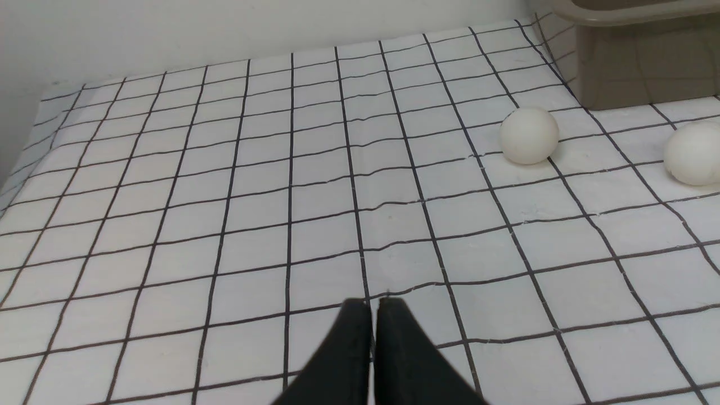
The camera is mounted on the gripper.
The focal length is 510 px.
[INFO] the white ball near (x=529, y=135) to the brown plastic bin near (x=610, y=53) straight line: 83 millimetres.
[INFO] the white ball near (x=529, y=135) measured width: 39 millimetres.
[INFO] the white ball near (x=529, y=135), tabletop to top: 35 millimetres.
